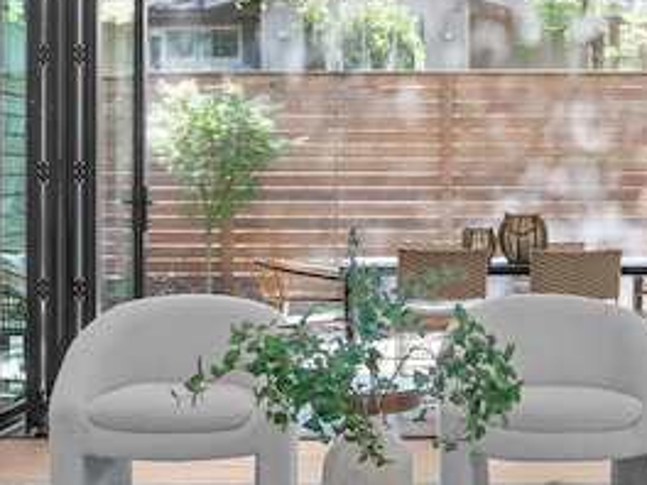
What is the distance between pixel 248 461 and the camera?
5.51 m

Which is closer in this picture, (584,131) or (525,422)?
(525,422)

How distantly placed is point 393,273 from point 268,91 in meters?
2.31

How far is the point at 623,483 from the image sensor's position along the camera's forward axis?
15.5 feet

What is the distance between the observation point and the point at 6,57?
6.05 meters

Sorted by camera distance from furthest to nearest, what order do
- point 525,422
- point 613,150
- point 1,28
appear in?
point 613,150 > point 1,28 > point 525,422

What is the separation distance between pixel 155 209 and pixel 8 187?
129 inches

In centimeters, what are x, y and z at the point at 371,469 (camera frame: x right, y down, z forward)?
(10, 44, 284)

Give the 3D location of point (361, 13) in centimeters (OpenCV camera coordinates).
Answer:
(24, -146, 905)

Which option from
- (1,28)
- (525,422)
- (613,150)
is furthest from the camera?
(613,150)

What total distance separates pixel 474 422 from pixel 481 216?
630cm

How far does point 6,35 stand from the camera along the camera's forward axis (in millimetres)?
6053

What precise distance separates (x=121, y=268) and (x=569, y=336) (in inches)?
93.5

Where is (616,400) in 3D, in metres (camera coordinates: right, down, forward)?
(0.90, 0.48, 4.36)

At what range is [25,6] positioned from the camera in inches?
238

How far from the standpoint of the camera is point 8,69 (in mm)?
6053

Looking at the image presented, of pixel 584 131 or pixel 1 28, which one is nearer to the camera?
pixel 1 28

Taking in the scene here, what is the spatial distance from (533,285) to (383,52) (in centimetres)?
292

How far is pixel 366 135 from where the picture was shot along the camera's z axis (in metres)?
9.14

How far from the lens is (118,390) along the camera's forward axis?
4580mm

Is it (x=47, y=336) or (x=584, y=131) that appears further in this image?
(x=584, y=131)

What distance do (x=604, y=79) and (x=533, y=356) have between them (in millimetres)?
4604

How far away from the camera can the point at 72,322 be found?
6.06m
